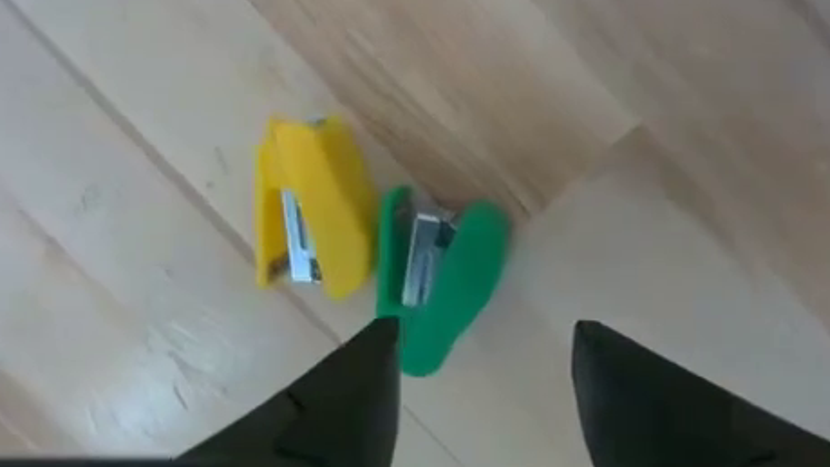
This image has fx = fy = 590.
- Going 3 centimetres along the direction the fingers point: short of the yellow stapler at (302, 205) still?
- no
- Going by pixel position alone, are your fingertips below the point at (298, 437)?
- No.
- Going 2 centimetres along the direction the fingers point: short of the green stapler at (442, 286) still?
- no
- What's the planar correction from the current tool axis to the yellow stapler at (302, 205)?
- Shift it 3.5 centimetres to the left and 2.3 centimetres up.
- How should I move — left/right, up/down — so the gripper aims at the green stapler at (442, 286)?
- 0.9 centimetres to the left and 0.7 centimetres up.
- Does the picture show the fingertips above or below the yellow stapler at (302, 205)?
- In the picture, the fingertips are below the yellow stapler at (302, 205).
